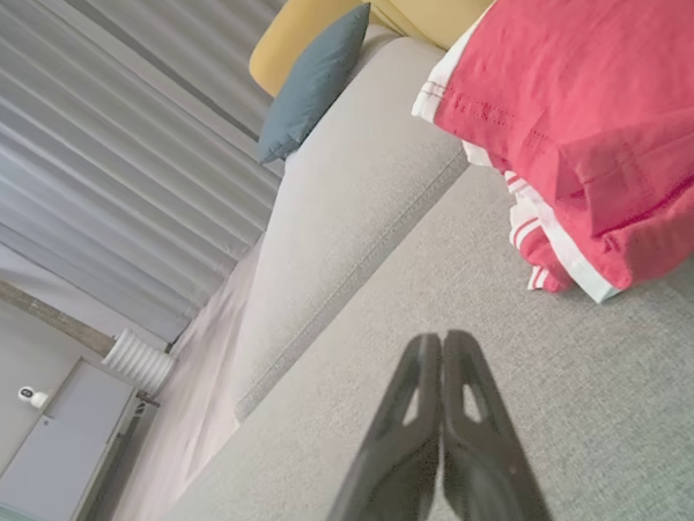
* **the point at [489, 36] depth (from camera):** 9.7 inches.
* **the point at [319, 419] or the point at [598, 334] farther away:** The point at [319, 419].
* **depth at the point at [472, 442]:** 2.9 inches.
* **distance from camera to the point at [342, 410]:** 13.0 inches.
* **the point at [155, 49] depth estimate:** 145.5 inches.
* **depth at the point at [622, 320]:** 7.5 inches.
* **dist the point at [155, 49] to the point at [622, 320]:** 154.4 inches.
